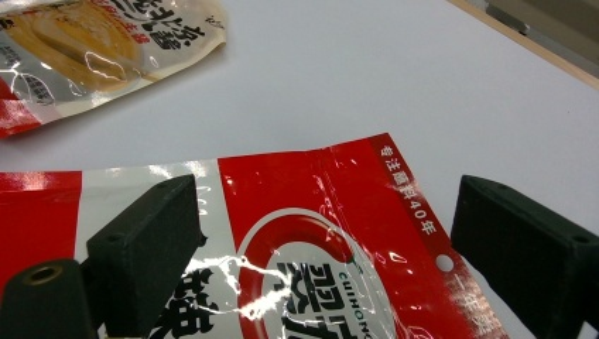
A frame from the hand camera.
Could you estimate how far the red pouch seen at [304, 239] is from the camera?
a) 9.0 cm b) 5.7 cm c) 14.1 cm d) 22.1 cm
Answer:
c
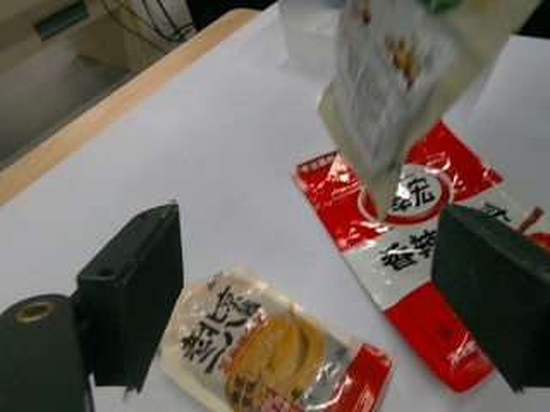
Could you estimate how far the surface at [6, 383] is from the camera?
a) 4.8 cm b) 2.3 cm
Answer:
a
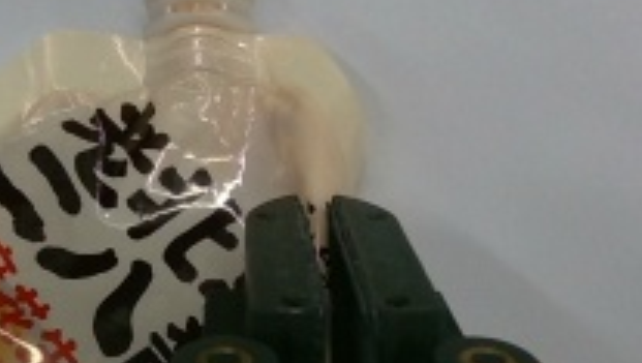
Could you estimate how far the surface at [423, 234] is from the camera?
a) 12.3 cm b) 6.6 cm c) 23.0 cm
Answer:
a
